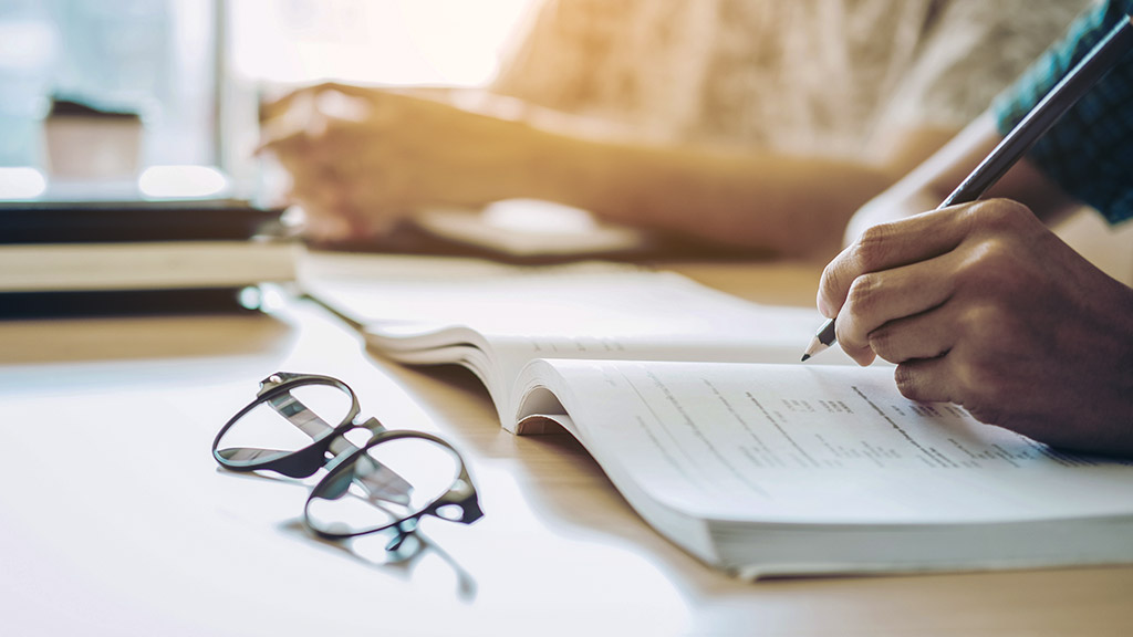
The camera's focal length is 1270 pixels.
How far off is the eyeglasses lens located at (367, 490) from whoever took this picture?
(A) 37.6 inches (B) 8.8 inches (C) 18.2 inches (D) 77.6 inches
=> C
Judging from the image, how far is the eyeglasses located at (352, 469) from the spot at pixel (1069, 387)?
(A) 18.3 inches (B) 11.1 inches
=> B
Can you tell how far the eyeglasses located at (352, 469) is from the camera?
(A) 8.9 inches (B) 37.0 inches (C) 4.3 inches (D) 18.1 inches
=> D
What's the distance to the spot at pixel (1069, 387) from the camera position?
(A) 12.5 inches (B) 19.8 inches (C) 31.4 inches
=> B
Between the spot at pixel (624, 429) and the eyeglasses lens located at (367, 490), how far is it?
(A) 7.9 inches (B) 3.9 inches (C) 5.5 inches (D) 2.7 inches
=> B
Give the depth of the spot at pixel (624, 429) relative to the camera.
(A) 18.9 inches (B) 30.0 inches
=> A
